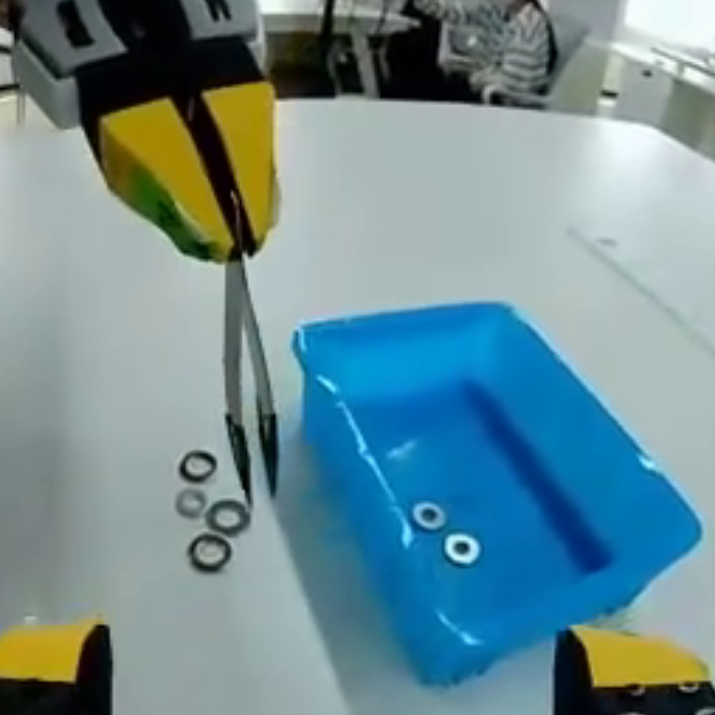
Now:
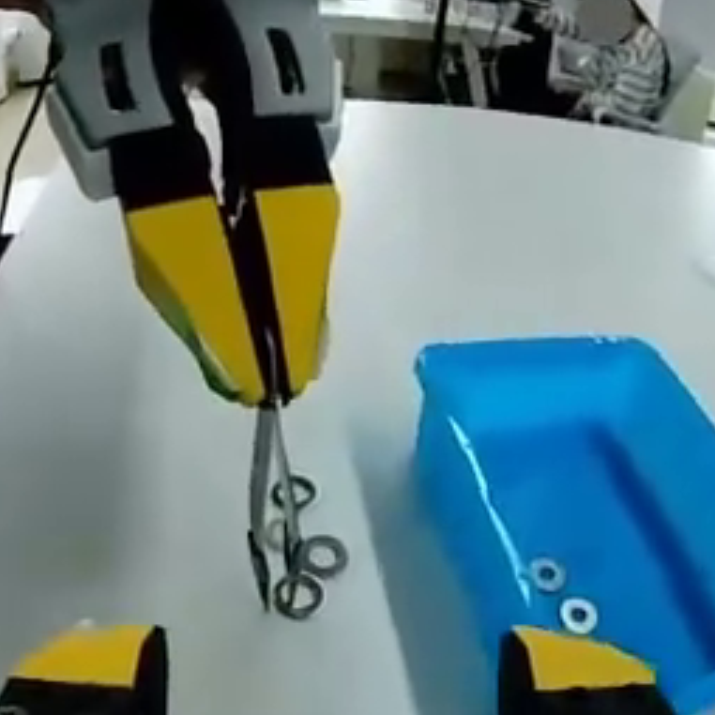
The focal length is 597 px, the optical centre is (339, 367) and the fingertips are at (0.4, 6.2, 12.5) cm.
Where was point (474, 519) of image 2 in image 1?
[357, 474]
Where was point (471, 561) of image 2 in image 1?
[357, 511]
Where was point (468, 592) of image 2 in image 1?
[357, 537]
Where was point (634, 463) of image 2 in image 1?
[505, 412]
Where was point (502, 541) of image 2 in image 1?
[384, 491]
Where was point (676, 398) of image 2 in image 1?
[538, 352]
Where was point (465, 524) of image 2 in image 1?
[350, 480]
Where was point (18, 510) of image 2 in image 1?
out of view
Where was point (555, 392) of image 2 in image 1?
[427, 357]
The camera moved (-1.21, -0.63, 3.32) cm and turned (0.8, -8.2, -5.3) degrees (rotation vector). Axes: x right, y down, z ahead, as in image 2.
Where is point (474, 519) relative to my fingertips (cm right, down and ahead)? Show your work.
Match in image 1: (357, 474)
Lens distortion: too large to triangulate
Depth ~ 19.8 cm
Right of the camera ~ 4.7 cm
Down from the camera ~ 5.2 cm
Offset = (right, down, depth) - fingertips = (4.7, 5.2, 19.8) - (0.4, 6.2, 12.5) = (4.3, -1.0, 7.3) cm
Between the fingers? no
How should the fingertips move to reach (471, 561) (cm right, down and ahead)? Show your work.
Match in image 1: (357, 511)
Lens distortion: too large to triangulate
Depth ~ 20.1 cm
Right of the camera ~ 4.7 cm
Down from the camera ~ 6.9 cm
Offset = (right, down, depth) - fingertips = (4.7, 6.9, 20.1) - (0.4, 6.2, 12.5) = (4.3, 0.7, 7.6) cm
Between the fingers? no
